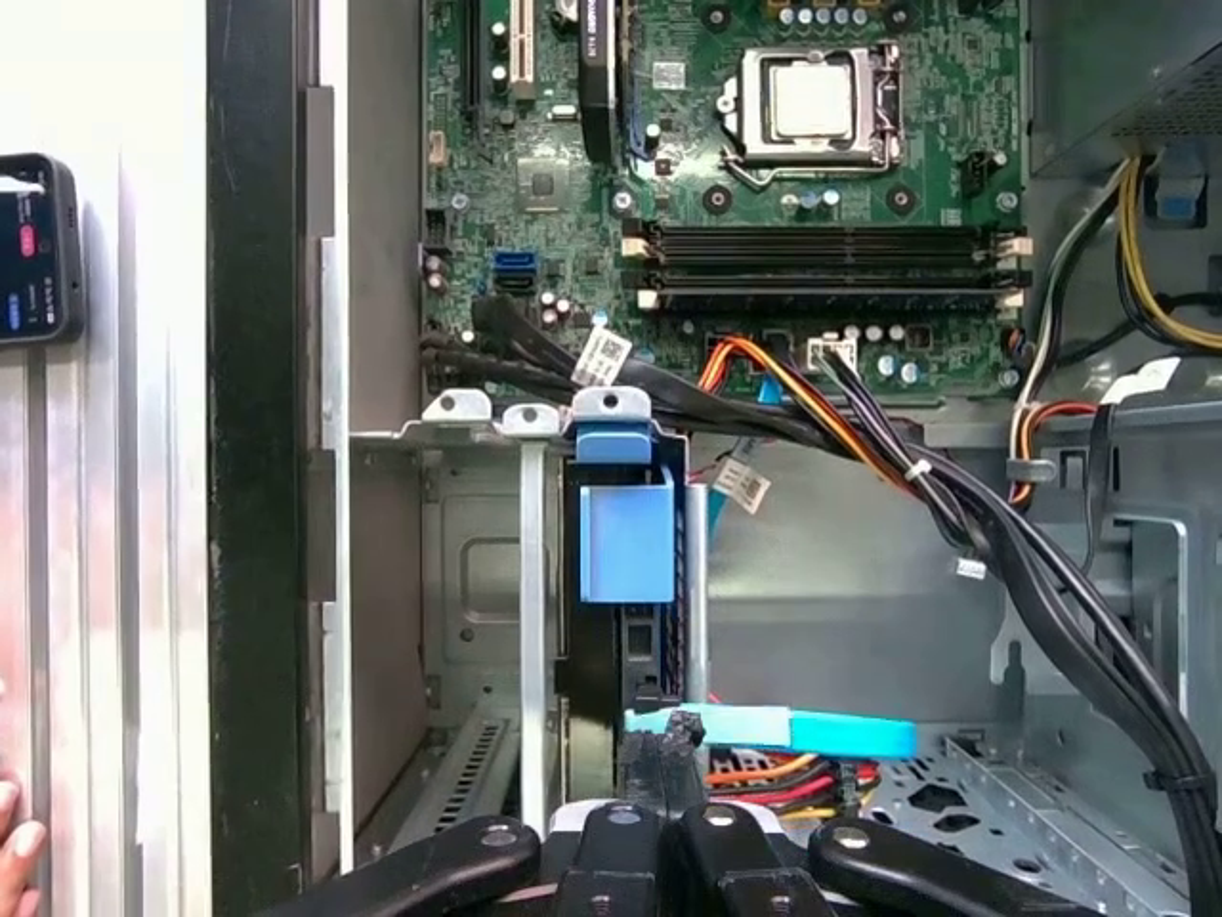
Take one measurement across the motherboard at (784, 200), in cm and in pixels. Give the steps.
Actual size ~ 24.5 cm
Opposite edges: (426, 200), (1022, 200)
Size in the image = 1022 - 426 = 596 px
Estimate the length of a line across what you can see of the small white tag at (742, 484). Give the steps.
Actual size ~ 1.9 cm
Opposite edges: (720, 470), (763, 498)
Size in the image = sqrt((763 - 720)**2 + (498 - 470)**2) = 51 px
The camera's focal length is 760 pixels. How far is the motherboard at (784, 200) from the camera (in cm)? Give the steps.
Distance from the camera = focal length * actual size / size in the image = 760 * 24.5 / 596 = 31.2 cm
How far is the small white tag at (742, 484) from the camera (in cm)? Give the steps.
Distance from the camera = focal length * actual size / size in the image = 760 * 1.9 / 51 = 28.3 cm
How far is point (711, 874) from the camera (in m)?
0.096
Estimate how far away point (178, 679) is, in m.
0.329
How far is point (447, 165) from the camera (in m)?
0.309
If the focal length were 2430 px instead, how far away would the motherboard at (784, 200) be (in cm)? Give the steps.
Distance from the camera = focal length * actual size / size in the image = 2430 * 24.5 / 596 = 99.9 cm
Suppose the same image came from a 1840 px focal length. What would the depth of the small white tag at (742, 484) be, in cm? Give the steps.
Distance from the camera = focal length * actual size / size in the image = 1840 * 1.9 / 51 = 68.5 cm
